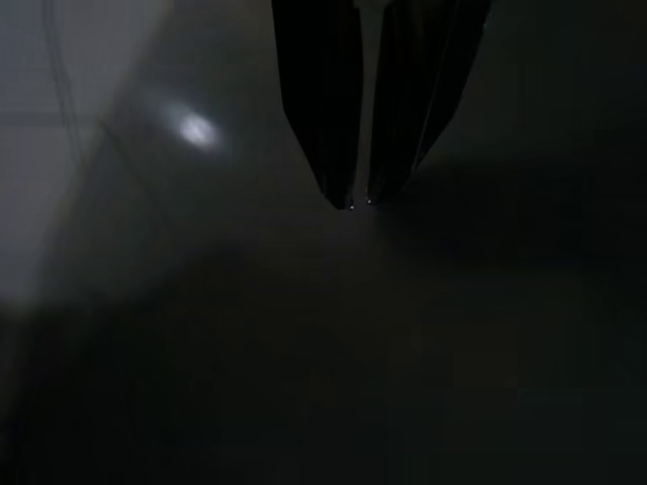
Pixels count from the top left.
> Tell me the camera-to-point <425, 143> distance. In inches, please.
3.2
